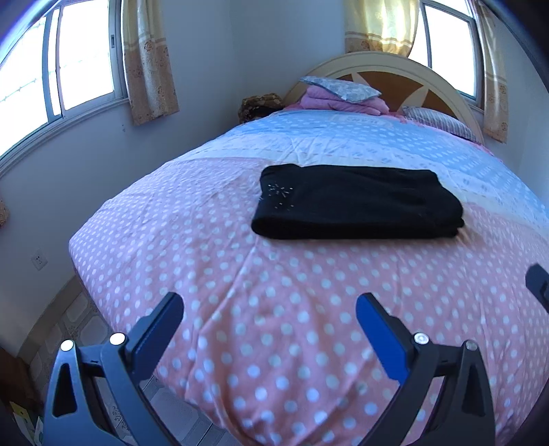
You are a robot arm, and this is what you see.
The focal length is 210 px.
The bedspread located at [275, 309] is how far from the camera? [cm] around 17.5 cm
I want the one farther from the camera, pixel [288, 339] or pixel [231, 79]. pixel [231, 79]
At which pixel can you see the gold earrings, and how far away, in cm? not in frame
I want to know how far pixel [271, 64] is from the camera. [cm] around 143.9 cm
